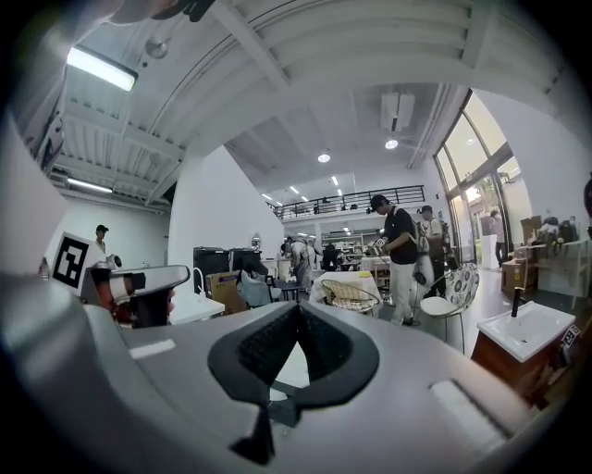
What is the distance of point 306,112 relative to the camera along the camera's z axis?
4.100m

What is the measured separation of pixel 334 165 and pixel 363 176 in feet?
5.129

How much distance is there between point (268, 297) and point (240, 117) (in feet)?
6.850

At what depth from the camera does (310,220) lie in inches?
265.35

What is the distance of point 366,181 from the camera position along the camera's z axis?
6331mm

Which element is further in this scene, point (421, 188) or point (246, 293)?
point (421, 188)

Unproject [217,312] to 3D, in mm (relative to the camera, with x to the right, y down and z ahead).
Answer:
(-719, 696, 1047)

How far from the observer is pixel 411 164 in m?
4.859

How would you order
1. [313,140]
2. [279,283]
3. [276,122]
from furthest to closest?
[313,140] → [276,122] → [279,283]

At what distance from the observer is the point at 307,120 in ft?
14.657

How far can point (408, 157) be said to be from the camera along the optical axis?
509.0cm

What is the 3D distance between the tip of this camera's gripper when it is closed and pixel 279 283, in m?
2.426

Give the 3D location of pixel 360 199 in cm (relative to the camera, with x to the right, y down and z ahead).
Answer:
(300.3, -169.5, 642.0)

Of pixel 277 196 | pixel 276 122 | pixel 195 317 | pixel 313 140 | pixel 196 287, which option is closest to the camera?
pixel 195 317

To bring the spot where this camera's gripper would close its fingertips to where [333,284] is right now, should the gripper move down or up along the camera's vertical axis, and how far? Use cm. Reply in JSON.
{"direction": "down", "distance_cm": 45.9}

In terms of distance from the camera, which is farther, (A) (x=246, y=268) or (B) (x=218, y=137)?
(A) (x=246, y=268)

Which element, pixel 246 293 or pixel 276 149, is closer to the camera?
pixel 246 293

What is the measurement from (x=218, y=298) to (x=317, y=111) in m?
6.020

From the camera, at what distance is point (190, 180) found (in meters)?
1.556

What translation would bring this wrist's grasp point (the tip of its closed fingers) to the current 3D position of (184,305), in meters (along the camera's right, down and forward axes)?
(-1.051, 0.612, 0.892)

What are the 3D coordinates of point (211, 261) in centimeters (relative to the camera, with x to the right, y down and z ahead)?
(-134.1, 42.0, 192.2)

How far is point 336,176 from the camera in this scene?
7.158 meters

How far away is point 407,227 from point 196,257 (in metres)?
2.743

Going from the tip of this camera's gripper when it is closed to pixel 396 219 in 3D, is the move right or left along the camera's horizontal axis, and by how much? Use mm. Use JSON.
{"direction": "right", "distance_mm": 1051}

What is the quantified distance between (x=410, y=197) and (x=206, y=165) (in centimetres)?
736.8

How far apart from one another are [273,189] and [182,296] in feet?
24.414

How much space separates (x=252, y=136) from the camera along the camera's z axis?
5.136 metres
